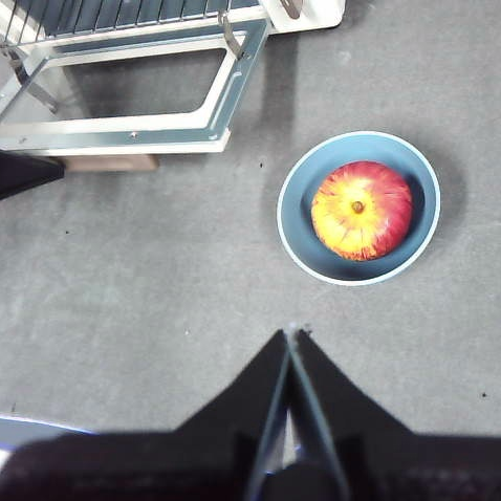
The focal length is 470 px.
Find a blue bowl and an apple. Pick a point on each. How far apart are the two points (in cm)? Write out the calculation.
Blue bowl: at (362, 146), depth ~ 37.8 cm
Apple: at (362, 203), depth ~ 34.3 cm
Difference across the image ~ 5.0 cm
Depth difference = 37.8 - 34.3 = 3.5 cm
Straight-line distance = sqrt(difference across the image**2 + depth difference**2) = sqrt(5.0**2 + 3.5**2) = 6.1 cm
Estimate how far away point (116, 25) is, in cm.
46.4
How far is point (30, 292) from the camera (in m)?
0.485
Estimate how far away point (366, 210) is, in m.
0.342
